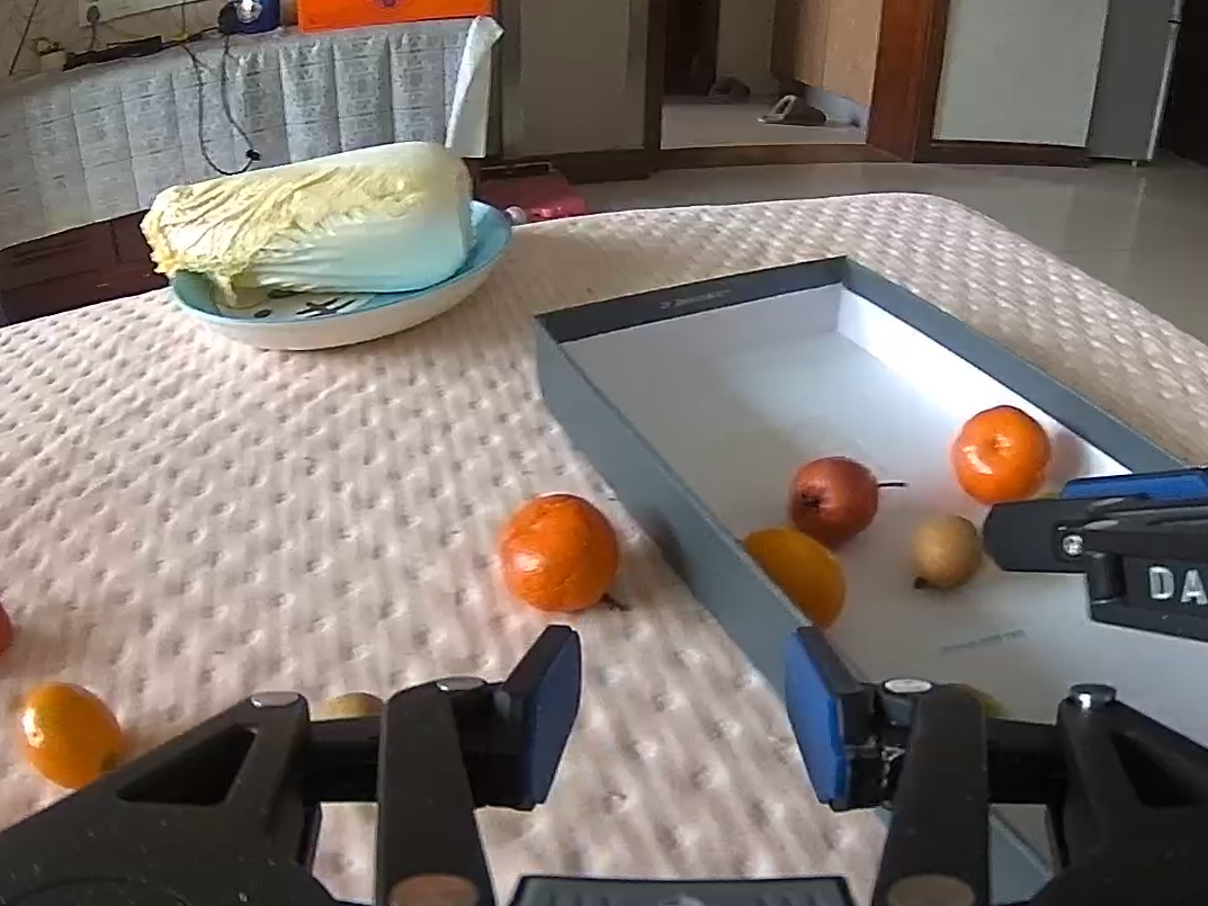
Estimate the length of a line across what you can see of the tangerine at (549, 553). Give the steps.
Physical span ~ 3.8 cm
Opposite edges: (499, 553), (618, 553)
Span in the image = 618 - 499 = 119 px
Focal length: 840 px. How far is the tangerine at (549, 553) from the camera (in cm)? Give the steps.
Depth = focal length * physical span / span in the image = 840 * 3.8 / 119 = 26.8 cm
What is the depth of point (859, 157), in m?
2.724
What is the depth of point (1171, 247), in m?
2.301
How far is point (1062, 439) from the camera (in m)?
0.329
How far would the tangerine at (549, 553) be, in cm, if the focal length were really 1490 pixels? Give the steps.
Depth = focal length * physical span / span in the image = 1490 * 3.8 / 119 = 47.6 cm
